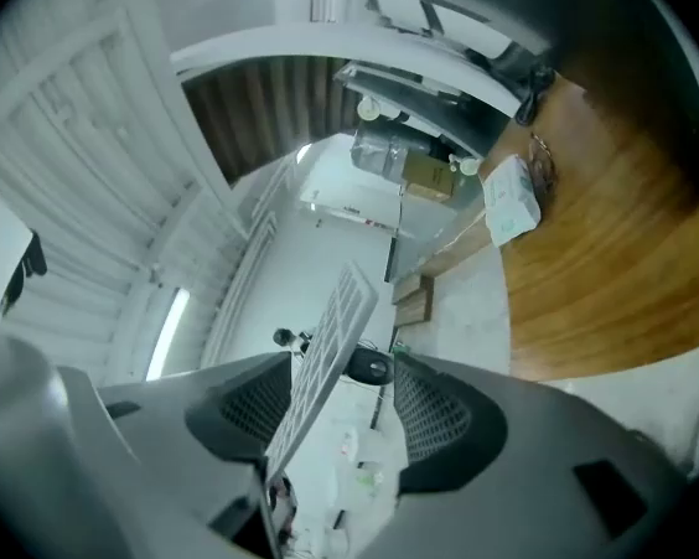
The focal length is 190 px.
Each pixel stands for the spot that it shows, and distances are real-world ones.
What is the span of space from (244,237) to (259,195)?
76.0 centimetres

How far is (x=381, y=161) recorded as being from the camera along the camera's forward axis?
1957mm

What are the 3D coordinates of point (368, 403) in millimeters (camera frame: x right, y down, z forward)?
(308, 1884, 2598)

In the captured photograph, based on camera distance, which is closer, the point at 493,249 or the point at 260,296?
the point at 493,249

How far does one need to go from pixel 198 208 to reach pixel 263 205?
109.6 centimetres

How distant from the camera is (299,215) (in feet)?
11.448

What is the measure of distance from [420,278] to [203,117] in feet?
9.591

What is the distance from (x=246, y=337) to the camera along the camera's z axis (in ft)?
8.829

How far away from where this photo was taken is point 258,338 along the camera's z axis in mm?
2709

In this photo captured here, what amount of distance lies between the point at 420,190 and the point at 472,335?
53.59 inches

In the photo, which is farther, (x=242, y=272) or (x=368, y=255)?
(x=368, y=255)

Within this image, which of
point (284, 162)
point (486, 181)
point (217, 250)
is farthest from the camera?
point (284, 162)

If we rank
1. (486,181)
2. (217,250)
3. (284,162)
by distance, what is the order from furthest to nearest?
(284,162), (217,250), (486,181)

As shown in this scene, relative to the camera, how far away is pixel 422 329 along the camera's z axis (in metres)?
2.184

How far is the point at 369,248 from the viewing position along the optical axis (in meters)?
3.401

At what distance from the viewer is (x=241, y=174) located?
1.978 meters

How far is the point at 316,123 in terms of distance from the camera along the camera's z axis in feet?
7.043

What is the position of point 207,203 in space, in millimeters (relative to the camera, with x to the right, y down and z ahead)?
(-1759, -924, 1862)

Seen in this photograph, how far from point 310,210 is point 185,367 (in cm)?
350.4

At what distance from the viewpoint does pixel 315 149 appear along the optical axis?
12.694ft

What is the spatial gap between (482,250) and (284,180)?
3.426m

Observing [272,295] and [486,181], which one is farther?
[272,295]

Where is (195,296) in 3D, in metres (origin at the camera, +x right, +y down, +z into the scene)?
(-2.095, 0.269, 2.106)
